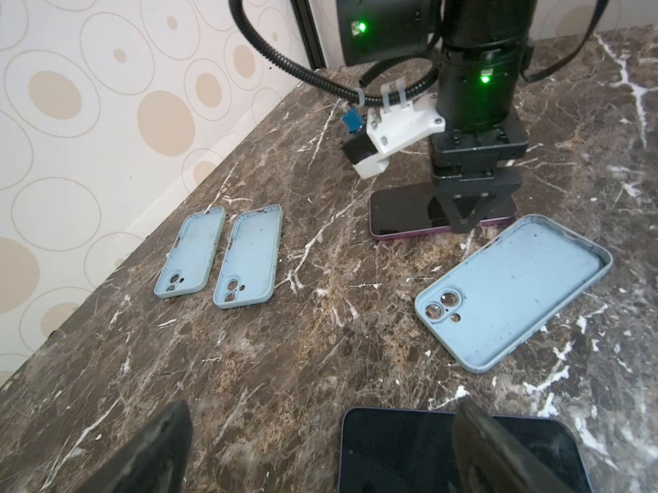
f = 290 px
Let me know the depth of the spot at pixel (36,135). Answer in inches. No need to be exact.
16in or so.
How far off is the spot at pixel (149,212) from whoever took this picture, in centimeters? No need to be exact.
Depth: 54cm.
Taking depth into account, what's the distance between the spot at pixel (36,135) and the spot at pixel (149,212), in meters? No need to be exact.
Best guess: 0.18m.
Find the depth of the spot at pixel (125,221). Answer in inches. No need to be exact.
Depth: 20in.
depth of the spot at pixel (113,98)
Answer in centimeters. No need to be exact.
46cm or so.
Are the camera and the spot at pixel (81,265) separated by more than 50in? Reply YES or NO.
NO
